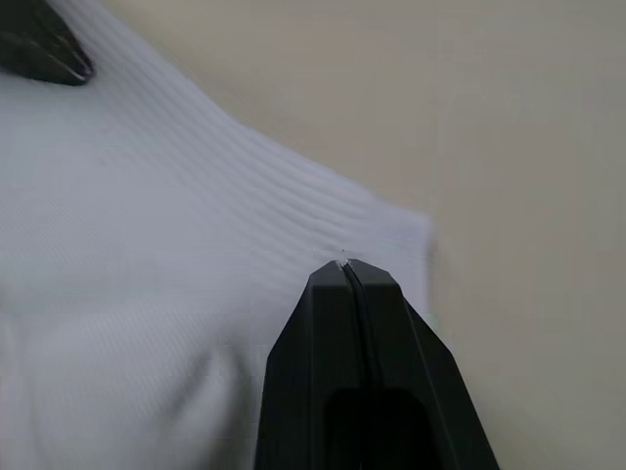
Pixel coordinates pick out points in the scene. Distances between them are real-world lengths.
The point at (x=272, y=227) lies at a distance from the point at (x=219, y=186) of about 23 millimetres.
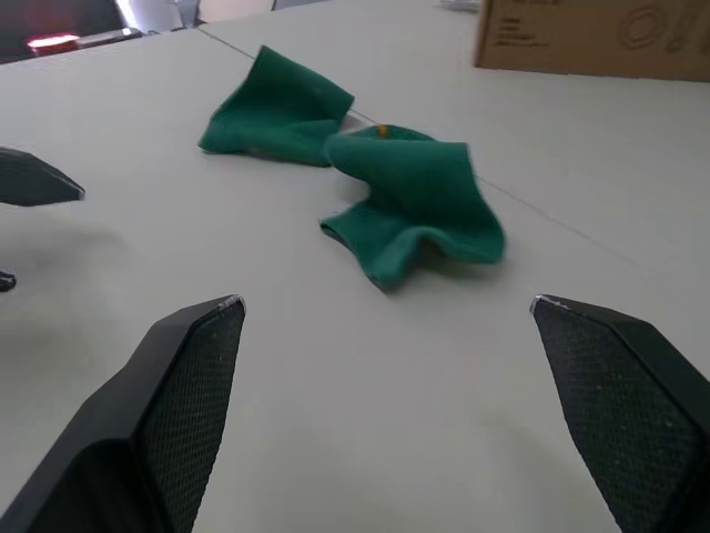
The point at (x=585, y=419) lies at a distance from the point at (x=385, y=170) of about 184 millimetres.
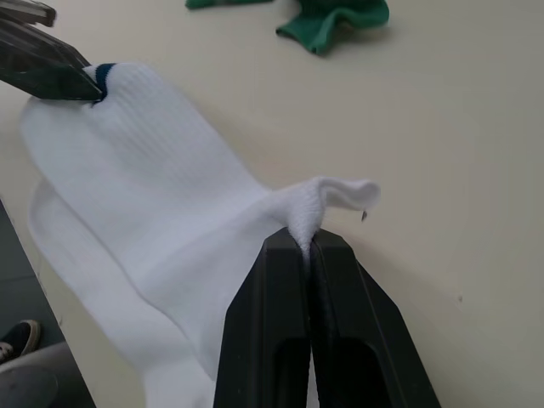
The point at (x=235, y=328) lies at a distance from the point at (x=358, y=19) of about 291 millimetres.
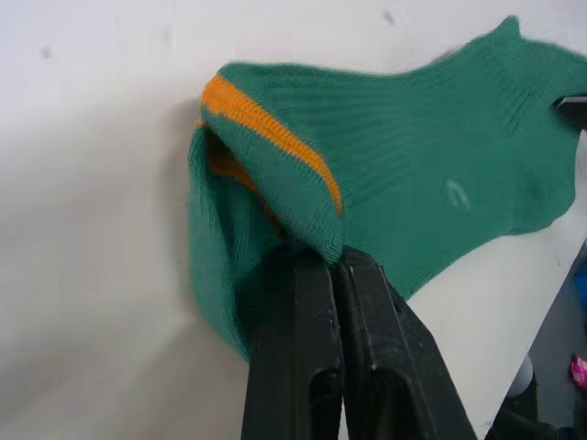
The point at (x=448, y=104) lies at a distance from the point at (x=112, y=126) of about 144 millimetres.
